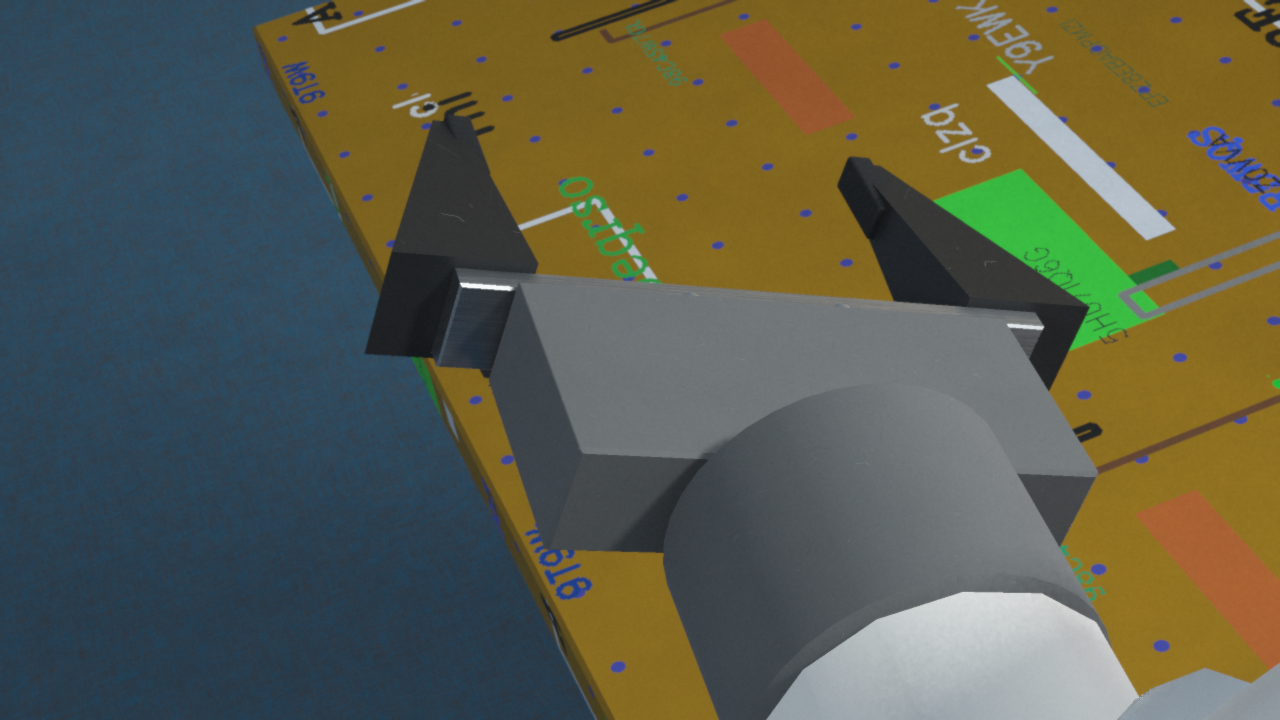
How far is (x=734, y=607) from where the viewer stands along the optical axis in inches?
15.30

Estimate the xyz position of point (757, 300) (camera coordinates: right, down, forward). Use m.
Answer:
(0.024, -0.012, 0.462)

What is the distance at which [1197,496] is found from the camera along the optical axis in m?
0.830

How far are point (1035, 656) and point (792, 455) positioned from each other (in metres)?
0.060

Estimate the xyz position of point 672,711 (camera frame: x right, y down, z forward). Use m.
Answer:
(0.011, 0.123, 0.790)

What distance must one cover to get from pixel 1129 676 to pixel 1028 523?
1.310 feet

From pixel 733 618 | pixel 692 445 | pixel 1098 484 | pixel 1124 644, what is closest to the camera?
pixel 733 618

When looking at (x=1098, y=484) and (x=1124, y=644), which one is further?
(x=1098, y=484)

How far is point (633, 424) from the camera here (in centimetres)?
41.3

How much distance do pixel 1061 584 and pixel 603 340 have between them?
102 millimetres

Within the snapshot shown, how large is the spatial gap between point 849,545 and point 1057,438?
87 millimetres

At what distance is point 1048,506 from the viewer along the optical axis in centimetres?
44.5

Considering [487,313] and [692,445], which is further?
[487,313]

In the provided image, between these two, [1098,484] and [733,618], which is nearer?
[733,618]

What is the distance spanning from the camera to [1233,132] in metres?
0.998

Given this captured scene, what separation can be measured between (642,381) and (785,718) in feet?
0.263

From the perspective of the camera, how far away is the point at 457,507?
2.153m

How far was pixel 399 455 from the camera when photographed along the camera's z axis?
2.225 metres

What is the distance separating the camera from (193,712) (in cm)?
200.1

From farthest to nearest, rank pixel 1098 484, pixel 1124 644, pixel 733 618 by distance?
pixel 1098 484 → pixel 1124 644 → pixel 733 618

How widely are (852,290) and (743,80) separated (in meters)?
0.179

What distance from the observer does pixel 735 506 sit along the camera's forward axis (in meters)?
0.398

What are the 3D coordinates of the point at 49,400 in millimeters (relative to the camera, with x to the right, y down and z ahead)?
(-622, 43, 2385)
